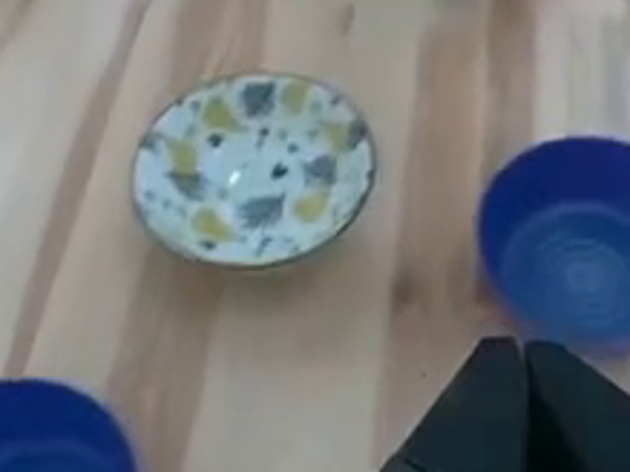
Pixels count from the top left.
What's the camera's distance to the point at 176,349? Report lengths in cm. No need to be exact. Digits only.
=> 48
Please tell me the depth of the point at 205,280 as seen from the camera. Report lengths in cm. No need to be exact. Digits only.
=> 50
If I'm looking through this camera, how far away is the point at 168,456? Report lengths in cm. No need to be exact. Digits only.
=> 45
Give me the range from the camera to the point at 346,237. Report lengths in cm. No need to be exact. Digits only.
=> 51
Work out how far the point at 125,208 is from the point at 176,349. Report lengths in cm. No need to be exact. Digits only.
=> 9
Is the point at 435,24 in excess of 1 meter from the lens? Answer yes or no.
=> No.
